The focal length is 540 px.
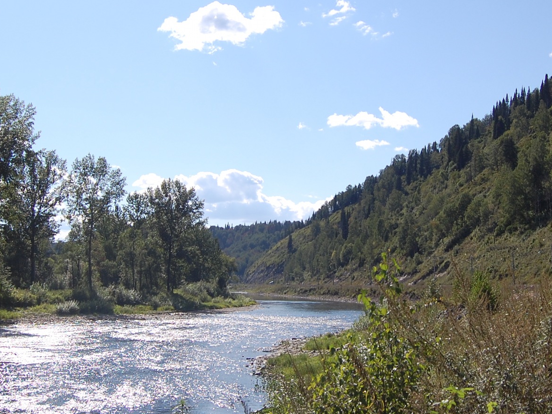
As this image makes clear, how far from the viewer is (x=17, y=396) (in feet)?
58.8

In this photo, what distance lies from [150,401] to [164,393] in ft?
4.50

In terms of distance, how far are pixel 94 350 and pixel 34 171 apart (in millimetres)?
36914

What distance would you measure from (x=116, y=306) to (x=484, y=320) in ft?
180

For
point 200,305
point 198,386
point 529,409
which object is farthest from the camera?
point 200,305

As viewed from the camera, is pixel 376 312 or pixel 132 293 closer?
pixel 376 312

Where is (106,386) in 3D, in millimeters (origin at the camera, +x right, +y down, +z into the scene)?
(-6644, 7000, 20774)

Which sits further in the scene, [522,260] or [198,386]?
[522,260]

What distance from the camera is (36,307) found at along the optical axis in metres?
48.5

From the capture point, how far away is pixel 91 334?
36.3 meters

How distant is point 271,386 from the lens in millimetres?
12105

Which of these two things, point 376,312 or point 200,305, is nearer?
point 376,312

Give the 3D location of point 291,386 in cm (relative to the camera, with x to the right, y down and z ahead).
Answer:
(21, 258, 770)

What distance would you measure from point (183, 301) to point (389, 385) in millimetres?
65516

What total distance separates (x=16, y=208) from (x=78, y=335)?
2715 cm

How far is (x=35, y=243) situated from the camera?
63089 mm

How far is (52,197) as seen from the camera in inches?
2452

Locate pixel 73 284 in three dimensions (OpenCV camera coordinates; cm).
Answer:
(-2528, 966, 6618)

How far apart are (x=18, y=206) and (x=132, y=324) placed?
73.8 ft

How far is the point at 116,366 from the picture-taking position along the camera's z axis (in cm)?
2497

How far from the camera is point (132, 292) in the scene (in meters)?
64.8

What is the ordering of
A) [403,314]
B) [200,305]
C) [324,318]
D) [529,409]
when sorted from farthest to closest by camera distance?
[200,305]
[324,318]
[403,314]
[529,409]

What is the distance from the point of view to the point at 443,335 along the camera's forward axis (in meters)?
6.55
